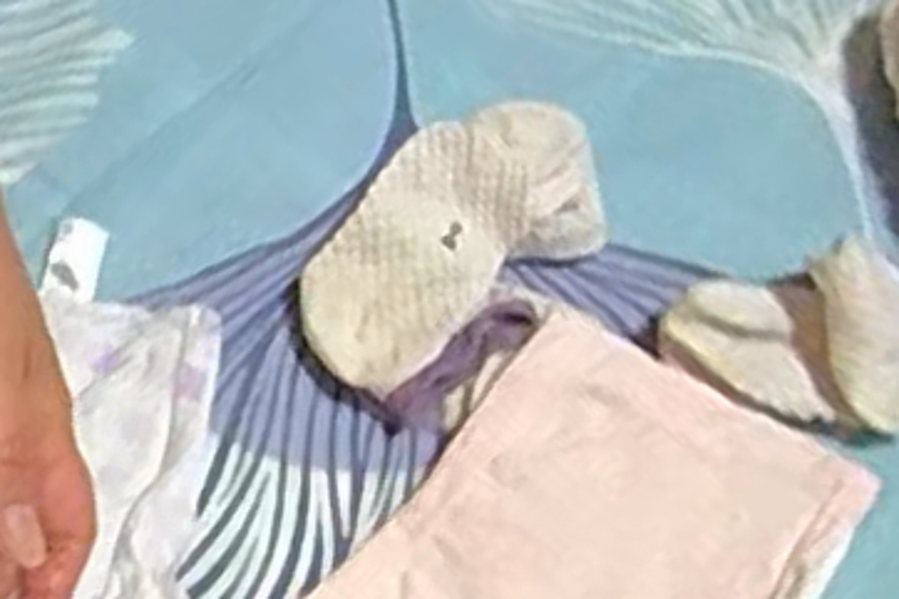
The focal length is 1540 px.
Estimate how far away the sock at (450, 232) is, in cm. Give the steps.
Edge pixels: (302, 333), (587, 132)
Real size ~ 12.8 cm
Size in pixels = sqrt((587 - 302)**2 + (333 - 132)**2) = 349 px
Depth = focal length * real size / size in pixels = 1540 * 12.8 / 349 = 56.5 cm
